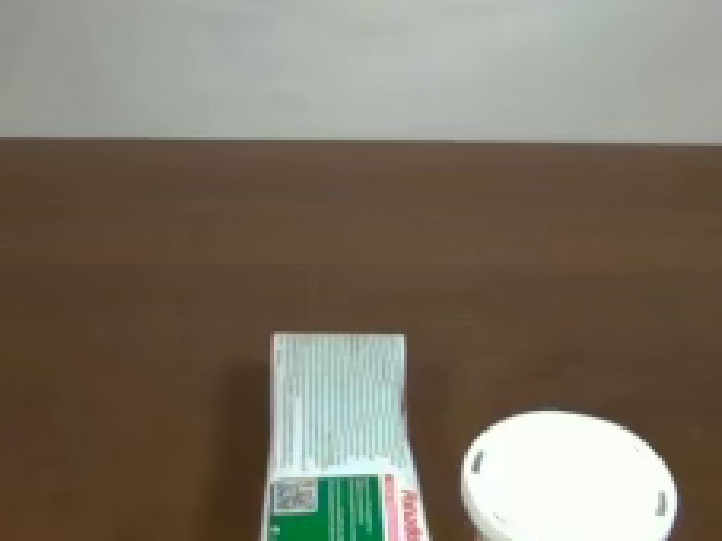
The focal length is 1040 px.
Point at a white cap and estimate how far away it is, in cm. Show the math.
Pixel: (567, 478)
Opposite edges: (465, 458), (670, 527)
Span in the image = √((670 - 465)² + (527 - 458)²) = 216 px
Real span ≈ 3.3 cm
Depth = focal length · real span / span in the image = 1040 · 3.3 / 216 = 15.9 cm
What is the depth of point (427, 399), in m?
0.41
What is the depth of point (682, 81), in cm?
60.5
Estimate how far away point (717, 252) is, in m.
0.51
